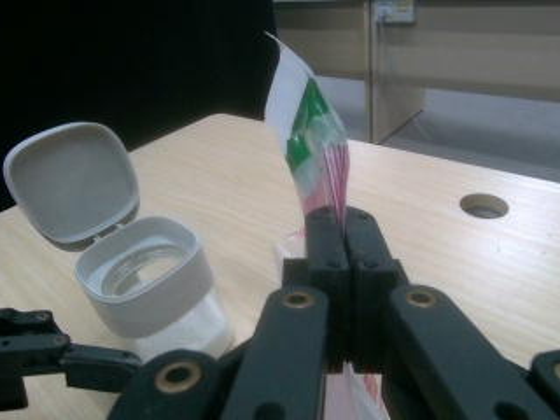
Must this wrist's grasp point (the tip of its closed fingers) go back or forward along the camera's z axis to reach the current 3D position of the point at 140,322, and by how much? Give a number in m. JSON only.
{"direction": "forward", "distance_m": 0.123}

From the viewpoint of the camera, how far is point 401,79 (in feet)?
5.698

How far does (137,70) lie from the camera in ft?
3.612

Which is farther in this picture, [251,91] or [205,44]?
[251,91]

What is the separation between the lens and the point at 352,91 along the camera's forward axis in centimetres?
243.6

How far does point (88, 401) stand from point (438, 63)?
67.44 inches

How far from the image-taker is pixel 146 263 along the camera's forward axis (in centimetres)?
28.6

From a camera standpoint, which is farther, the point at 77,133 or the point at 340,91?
the point at 340,91

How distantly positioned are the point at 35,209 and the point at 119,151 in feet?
0.215

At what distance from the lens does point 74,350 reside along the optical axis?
20.0 cm

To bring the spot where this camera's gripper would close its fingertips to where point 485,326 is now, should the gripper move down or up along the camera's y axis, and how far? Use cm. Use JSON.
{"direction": "down", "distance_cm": 8.4}

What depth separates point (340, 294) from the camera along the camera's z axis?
0.254ft

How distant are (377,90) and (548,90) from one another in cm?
72.4

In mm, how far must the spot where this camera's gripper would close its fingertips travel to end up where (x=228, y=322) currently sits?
214

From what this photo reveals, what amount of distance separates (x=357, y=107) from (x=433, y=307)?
2368mm

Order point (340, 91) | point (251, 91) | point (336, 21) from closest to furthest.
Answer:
point (251, 91) < point (336, 21) < point (340, 91)

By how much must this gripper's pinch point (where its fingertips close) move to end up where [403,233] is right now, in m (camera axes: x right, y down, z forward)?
(0.114, 0.018, 0.278)

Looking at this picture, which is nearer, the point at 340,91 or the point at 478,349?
the point at 478,349

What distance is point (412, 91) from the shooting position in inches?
82.72

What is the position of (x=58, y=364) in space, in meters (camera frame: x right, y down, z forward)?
(-0.113, 0.080, 0.201)

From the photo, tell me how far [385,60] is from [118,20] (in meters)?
1.179

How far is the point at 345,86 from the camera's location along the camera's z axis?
2.520m

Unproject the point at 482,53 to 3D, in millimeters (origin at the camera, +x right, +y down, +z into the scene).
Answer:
(797, -618, 1449)

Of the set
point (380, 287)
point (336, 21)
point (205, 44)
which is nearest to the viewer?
point (380, 287)

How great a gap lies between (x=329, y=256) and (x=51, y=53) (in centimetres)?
107.5

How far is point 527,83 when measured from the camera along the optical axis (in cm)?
139.6

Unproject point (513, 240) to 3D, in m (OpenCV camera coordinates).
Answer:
(0.227, 0.030, 0.355)
